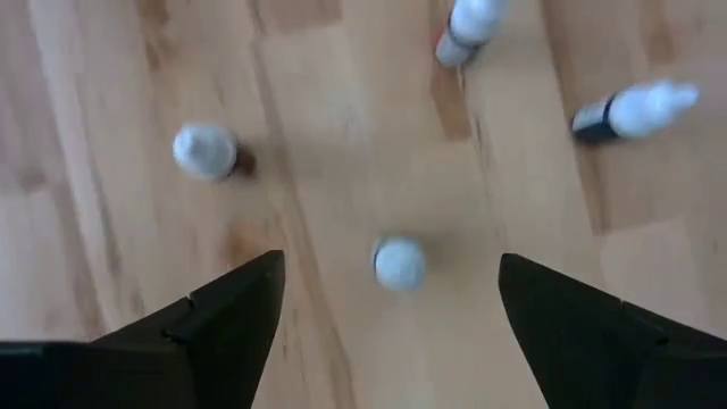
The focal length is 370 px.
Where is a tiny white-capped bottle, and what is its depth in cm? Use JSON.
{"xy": [640, 111], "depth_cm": 13.0}
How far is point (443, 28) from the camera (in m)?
0.164
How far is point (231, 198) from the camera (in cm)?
16.3
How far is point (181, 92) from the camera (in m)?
0.163
